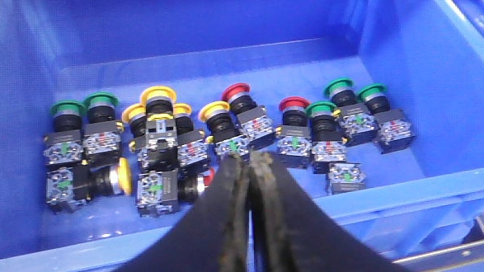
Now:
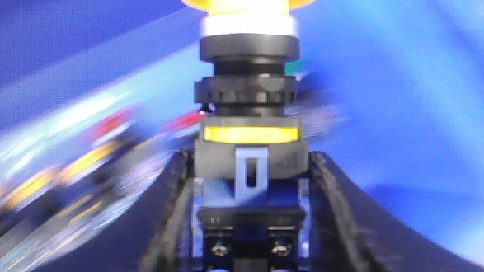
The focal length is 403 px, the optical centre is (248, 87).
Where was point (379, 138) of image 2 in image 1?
[461, 136]
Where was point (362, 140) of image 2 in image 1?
[443, 145]
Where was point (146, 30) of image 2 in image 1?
[280, 44]
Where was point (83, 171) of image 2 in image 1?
[218, 111]
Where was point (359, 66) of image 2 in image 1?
[456, 71]
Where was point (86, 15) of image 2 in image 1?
[250, 13]
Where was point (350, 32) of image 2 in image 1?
[454, 44]
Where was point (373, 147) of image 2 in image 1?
[453, 149]
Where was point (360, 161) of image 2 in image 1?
[437, 169]
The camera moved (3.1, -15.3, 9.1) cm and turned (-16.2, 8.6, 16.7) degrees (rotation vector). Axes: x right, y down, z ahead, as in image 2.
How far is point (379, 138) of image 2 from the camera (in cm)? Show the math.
Same point in image 1: (461, 136)
Lens distortion: small
With the camera's turn undone = (461, 136) rotated by (16.2, -8.6, -16.7) degrees = (382, -30)
Shift in y = -30 − 138 = -168 px
Pixels from centre = -30 − 87 = -117 px
Depth = (focal length × move down − pixels from centre × move ahead) ÷ shift = (403 × (-15.3) − (-117) × 9.1) ÷ (-168) = (-6165.9 − (-1064.7)) ÷ (-168) = -5101.2 ÷ (-168) = 30.4 cm
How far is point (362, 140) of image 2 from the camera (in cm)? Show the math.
Same point in image 1: (443, 145)
Lens distortion: small
With the camera's turn undone = (443, 145) rotated by (16.2, -8.6, -16.7) degrees = (368, -16)
Shift in y = -16 − 140 = -156 px
Pixels from centre = -16 − 87 = -103 px
Depth = (focal length × move down − pixels from centre × move ahead) ÷ shift = (403 × (-15.3) − (-103) × 9.1) ÷ (-156) = (-6165.9 − (-937.3)) ÷ (-156) = -5228.6 ÷ (-156) = 33.5 cm
